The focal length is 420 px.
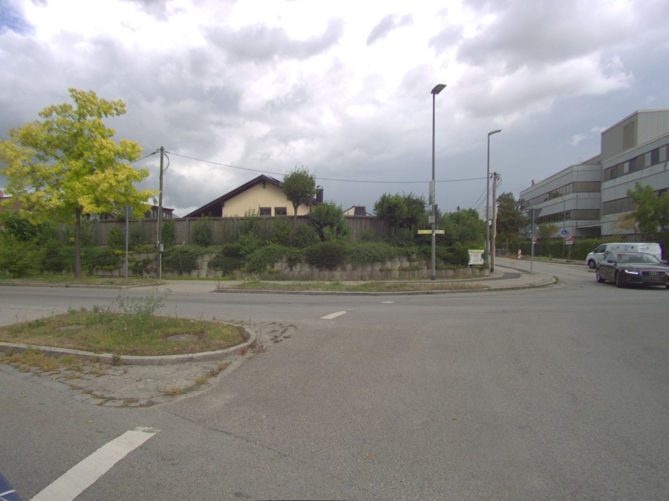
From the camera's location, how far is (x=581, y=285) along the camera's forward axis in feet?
57.9

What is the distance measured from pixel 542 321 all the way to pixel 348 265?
38.4ft

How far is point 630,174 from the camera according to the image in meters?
51.8

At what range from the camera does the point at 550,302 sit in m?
11.3

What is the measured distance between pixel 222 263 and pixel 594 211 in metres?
69.0

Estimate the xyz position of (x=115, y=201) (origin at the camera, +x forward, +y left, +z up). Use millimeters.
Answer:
(16086, 8771, 1909)

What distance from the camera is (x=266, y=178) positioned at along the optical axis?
3873 cm

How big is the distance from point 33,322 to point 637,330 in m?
9.89

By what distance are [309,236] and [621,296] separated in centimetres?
1249

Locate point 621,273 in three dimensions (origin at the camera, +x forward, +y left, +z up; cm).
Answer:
(1714, -1113, -88)

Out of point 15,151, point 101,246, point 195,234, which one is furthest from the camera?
point 101,246

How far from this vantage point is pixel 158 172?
20.7 meters

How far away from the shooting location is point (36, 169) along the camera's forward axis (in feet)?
47.5

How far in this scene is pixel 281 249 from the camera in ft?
65.9

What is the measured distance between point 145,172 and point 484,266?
16.2 meters

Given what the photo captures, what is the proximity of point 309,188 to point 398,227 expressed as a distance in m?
4.95

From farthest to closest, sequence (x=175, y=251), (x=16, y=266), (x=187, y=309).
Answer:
1. (x=175, y=251)
2. (x=16, y=266)
3. (x=187, y=309)

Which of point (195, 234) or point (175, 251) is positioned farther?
point (195, 234)

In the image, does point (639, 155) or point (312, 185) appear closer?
point (312, 185)

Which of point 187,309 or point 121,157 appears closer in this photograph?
point 187,309

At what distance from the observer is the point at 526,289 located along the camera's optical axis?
15582mm

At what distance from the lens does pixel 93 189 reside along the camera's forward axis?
579 inches

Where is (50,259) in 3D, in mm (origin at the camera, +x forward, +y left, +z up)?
(22484, 16047, -479)
